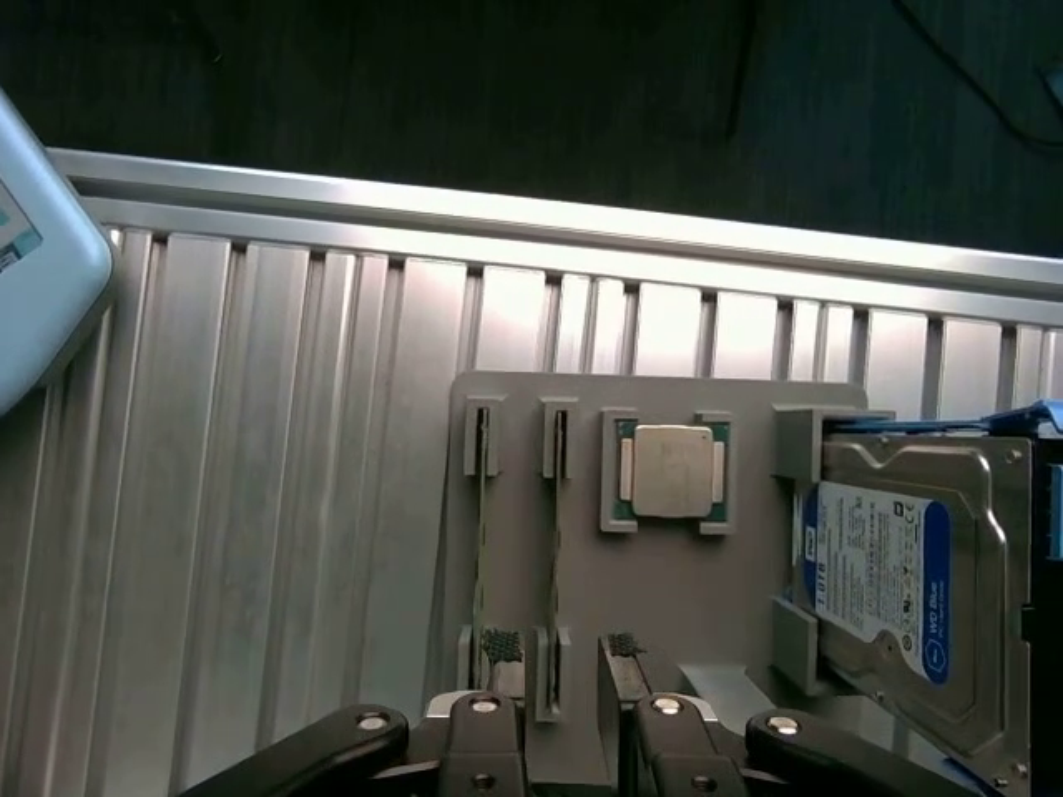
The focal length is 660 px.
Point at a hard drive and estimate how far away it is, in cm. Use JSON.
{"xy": [914, 563], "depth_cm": 22.2}
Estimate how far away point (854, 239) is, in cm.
33.8
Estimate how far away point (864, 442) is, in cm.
25.8
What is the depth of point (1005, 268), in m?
0.340
